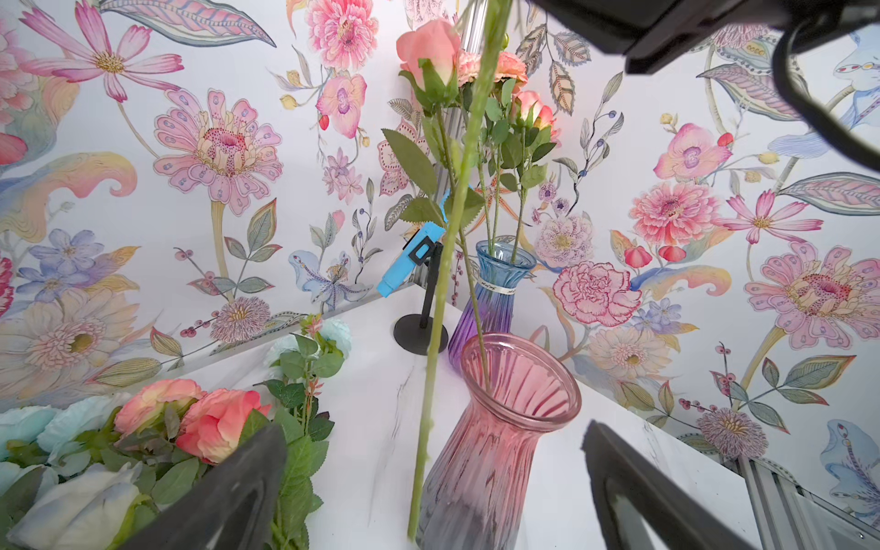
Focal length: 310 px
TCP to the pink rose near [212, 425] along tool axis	13.9 cm
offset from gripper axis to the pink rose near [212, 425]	Left 21.5 cm, down 17.2 cm
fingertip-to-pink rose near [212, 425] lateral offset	Left 21.5 cm
